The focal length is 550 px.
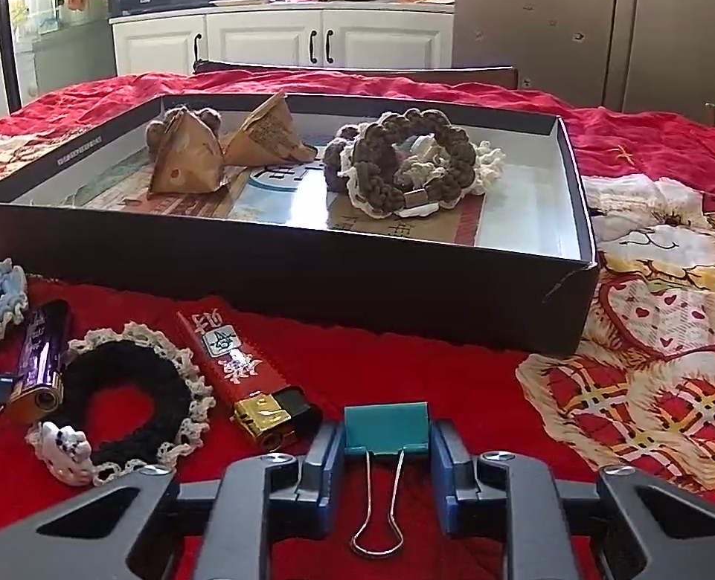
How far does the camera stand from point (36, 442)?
0.508 ft

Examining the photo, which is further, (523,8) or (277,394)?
(523,8)

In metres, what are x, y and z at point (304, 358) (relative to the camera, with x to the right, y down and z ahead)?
(-0.020, 0.026, 0.207)

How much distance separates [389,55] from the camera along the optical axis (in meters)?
1.684

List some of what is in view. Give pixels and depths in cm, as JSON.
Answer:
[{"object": "red quilt", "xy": [652, 562], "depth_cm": 5.6}, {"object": "black box", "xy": [281, 285], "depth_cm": 22.0}]

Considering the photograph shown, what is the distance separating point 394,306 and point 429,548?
0.097m

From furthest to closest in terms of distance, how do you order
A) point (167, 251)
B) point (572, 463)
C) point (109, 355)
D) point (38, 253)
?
point (38, 253)
point (167, 251)
point (109, 355)
point (572, 463)

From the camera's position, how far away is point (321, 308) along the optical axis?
0.725 ft

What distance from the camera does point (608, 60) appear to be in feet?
3.862

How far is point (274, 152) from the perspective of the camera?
351mm

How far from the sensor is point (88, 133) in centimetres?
35.3

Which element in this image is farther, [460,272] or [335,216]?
[335,216]

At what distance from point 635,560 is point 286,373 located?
152 millimetres

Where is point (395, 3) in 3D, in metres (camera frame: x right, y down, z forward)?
(0.111, -0.916, 1.603)

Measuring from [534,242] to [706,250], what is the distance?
110mm

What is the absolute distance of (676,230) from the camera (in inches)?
11.58

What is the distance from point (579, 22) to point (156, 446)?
1354 millimetres

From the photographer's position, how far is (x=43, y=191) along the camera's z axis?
12.40 inches
